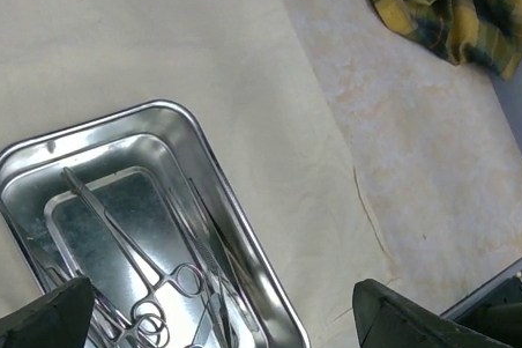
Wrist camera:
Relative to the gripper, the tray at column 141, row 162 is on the left.
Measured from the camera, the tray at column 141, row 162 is 14.5 inches away.
